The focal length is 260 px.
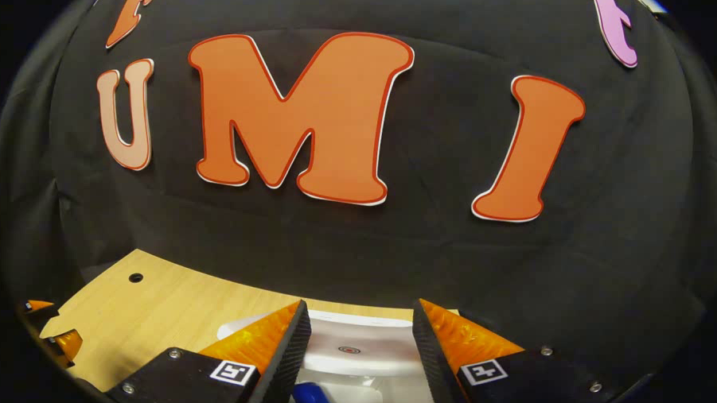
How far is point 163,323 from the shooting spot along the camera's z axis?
38.7 centimetres

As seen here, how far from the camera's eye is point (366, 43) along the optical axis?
0.265m

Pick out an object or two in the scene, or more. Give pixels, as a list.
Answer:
- blue pop can (313,401)

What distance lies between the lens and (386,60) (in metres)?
0.276

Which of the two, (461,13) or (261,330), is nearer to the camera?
(261,330)

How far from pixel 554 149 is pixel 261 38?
479 mm

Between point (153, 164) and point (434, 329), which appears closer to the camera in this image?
point (434, 329)

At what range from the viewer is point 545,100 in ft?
0.904

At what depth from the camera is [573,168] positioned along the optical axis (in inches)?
12.75

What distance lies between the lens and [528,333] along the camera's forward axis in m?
0.463

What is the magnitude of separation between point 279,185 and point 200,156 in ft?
0.526

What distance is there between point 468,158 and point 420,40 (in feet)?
0.654

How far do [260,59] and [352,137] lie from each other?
0.607 feet

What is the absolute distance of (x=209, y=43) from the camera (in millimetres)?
263

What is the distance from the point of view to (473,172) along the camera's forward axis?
352 mm

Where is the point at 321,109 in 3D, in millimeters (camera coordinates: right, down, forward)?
(-49, -139, 317)

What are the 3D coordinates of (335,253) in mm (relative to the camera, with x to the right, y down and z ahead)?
(-42, 110, 460)

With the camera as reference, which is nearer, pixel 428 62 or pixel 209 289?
pixel 428 62
